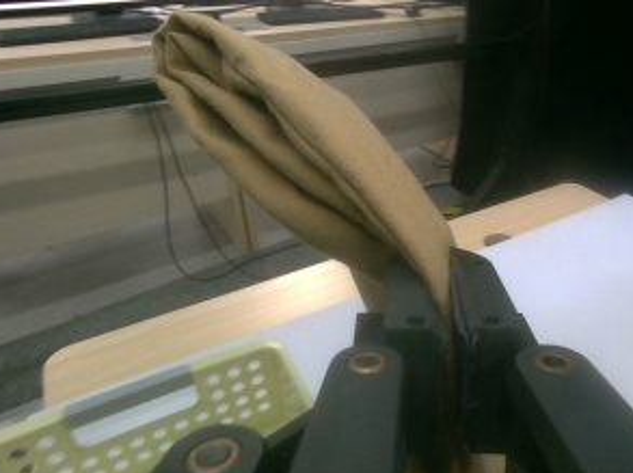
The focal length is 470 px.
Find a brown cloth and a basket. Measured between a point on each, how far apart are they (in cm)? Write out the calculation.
Brown cloth: pixel (281, 130), depth ≈ 10.7 cm
Basket: pixel (65, 463), depth ≈ 31.1 cm
Offset across the image ≈ 25.3 cm
Depth offset = 31.1 - 10.7 = 20.4 cm
Total distance = sqrt(offset across the image^2 + depth offset^2) = sqrt(25.3^2 + 20.4^2) = 32.5 cm
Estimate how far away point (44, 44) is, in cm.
104.8
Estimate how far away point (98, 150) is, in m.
1.241
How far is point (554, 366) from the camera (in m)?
0.071
